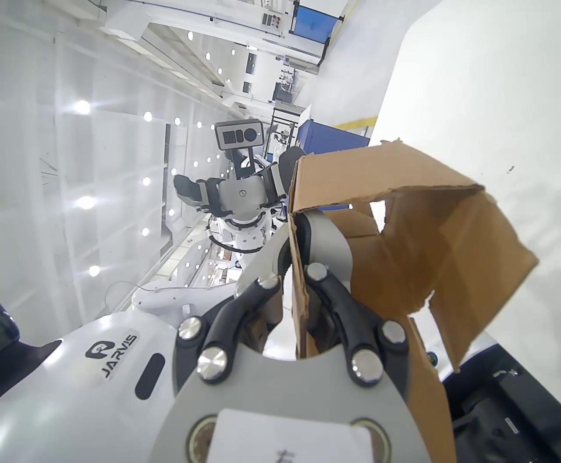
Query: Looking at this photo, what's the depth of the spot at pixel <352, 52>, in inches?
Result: Roughly 143.5 inches
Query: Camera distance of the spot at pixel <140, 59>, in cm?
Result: Roughly 388.0 centimetres
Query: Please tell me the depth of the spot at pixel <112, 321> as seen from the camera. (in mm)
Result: Roughly 322 millimetres
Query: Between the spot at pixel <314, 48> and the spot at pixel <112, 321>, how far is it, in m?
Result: Roughly 6.269 metres
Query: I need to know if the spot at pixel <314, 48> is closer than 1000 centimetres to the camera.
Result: Yes
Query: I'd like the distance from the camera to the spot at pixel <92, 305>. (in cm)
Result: Roughly 362.9 centimetres
